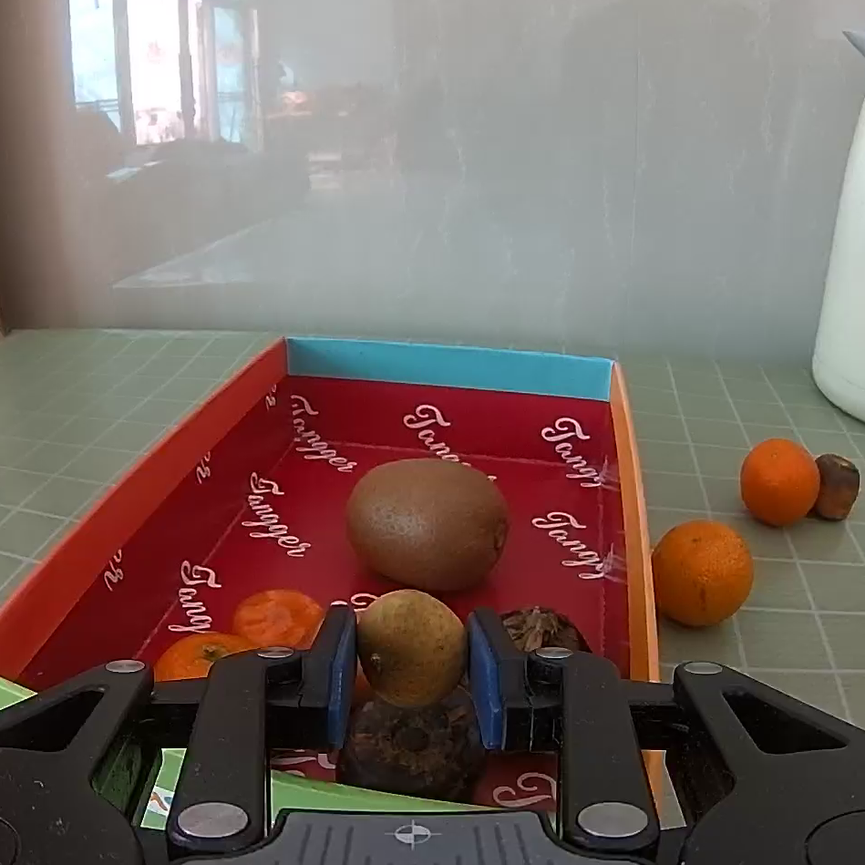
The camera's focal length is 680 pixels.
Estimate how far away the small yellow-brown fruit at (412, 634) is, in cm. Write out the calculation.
True size ~ 2.4 cm
Endpoints: (412, 590), (412, 706)
Apparent size = 706 - 590 = 116 px
Distance = focal length * true size / apparent size = 680 * 2.4 / 116 = 14.1 cm
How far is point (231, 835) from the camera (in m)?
0.058
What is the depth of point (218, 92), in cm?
47.6
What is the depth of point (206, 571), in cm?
25.9
